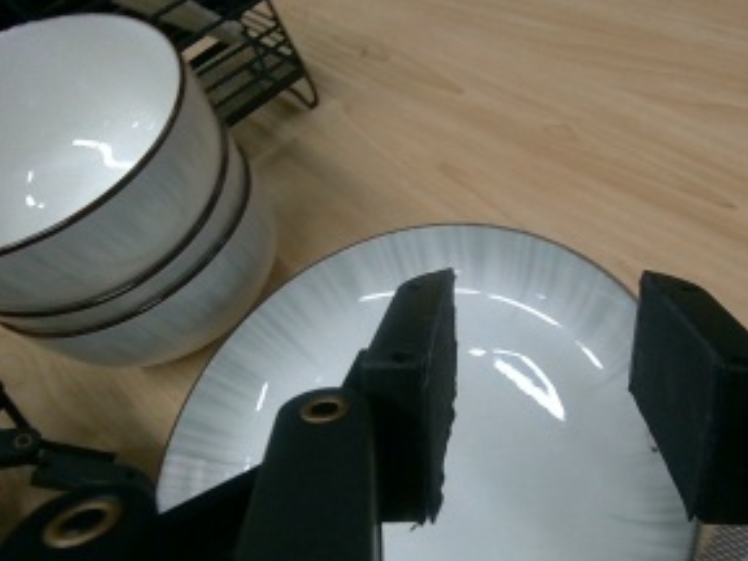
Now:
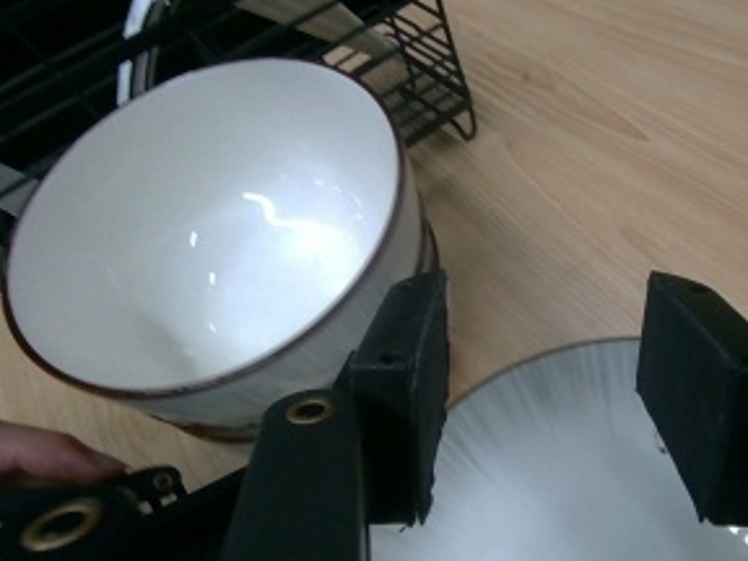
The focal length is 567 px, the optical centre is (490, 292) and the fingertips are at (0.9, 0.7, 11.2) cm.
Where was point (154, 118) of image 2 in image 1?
out of view
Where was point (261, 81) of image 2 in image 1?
[74, 36]
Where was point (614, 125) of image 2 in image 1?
[436, 84]
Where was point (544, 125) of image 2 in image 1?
[377, 90]
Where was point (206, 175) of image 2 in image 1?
[37, 123]
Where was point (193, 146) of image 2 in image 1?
[20, 97]
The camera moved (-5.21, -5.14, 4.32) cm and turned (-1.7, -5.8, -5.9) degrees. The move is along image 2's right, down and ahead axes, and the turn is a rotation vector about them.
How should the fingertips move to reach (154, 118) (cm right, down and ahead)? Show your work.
Match in image 1: out of view, so can't triangulate
Depth ~ 18.8 cm
Right of the camera = (x - centre x) * depth / focal length = (154 - 490) * 18.8 / 567 = -11.1 cm
Down from the camera = (y - centre y) * depth / focal length = (118 - 292) * 18.8 / 567 = -5.8 cm
Offset = (right, down, depth) - fingertips = (-11.1, -5.8, 18.8) - (0.9, 0.7, 11.2) = (-12.0, -6.5, 7.6) cm
Between the fingers? no
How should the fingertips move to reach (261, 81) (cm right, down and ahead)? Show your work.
Match in image 1: (74, 36)
Lens distortion: small
Without the rotation = (74, 36) rotated by (1.7, 5.8, 5.9) degrees = (178, -4)
Parallax in y = -4 - 81 = -85 px
Pixels from centre = -4 - 292 = -296 px
Depth = (focal length * move down - pixels from centre * move ahead) / parallax = (567 * (-5.14) - (-296) * 4.32) / (-85) = (-2914.38 - (-1278.72)) / (-85) = -1635.66 / (-85) = 19.2 cm
Right of the camera = (x - centre x) * depth / focal length = (261 - 490) * 19.2 / 567 = -7.8 cm
Down from the camera = (y - centre y) * depth / focal length = (81 - 292) * 19.2 / 567 = -7.1 cm
Offset = (right, down, depth) - fingertips = (-7.8, -7.1, 19.2) - (0.9, 0.7, 11.2) = (-8.7, -7.8, 8.0) cm
Between the fingers? no
